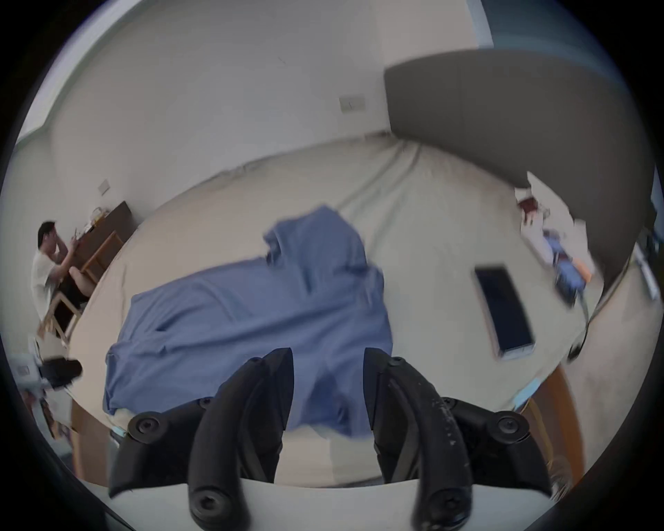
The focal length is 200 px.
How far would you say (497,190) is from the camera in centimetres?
44.6

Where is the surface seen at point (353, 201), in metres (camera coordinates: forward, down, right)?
(0.513, -0.177, 0.058)

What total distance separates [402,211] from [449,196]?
0.546ft

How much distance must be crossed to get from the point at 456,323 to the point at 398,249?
0.17m

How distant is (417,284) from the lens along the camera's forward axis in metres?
0.29

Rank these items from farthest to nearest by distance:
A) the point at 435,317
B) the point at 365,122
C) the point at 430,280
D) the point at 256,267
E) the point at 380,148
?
the point at 365,122 > the point at 380,148 > the point at 256,267 > the point at 430,280 > the point at 435,317

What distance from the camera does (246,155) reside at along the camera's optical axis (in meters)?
1.13

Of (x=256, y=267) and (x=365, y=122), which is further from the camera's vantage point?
(x=365, y=122)

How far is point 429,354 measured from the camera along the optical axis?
0.22 metres

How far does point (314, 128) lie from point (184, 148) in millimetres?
937

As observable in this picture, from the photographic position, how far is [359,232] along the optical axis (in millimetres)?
412

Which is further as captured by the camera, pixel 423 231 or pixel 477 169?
pixel 477 169

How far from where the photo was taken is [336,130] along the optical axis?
3.755ft

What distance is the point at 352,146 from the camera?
40.59 inches

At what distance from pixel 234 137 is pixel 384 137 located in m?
1.01

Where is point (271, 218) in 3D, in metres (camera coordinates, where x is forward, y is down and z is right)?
(0.540, -0.138, -0.176)

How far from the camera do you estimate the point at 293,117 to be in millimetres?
1036

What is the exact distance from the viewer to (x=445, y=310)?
0.831 ft

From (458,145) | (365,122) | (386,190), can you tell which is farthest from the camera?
(365,122)

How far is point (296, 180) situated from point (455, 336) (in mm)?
746

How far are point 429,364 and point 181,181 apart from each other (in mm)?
1713

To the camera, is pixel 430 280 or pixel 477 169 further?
pixel 477 169

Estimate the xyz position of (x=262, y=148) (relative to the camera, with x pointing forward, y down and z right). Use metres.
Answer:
(1.128, -0.802, -0.475)
